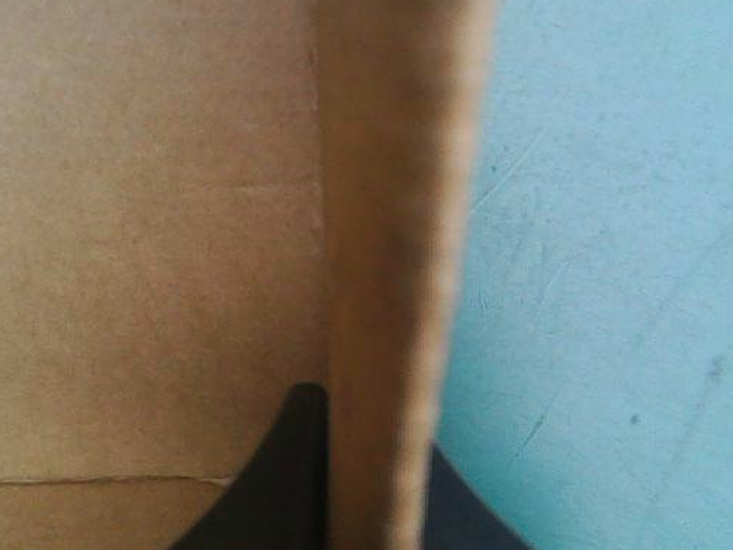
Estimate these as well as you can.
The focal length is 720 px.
Operator: Estimate depth: the point at (x=585, y=441). Answer in inches.
Robot: 11.6
Operator: Could you work out the distance between the point at (x=727, y=93) and the point at (x=537, y=54)? Answer in inches.
Robot: 3.0
Operator: Tell me how far into the scene the point at (x=556, y=151) sits, measured from the camera. Answer in inches.
Robot: 11.6
Operator: What's the camera depth reading for the point at (x=675, y=497)? Answer in inches.
Robot: 11.5
Operator: camera to the point at (x=537, y=54) distance pls
Answer in inches.
Robot: 11.6
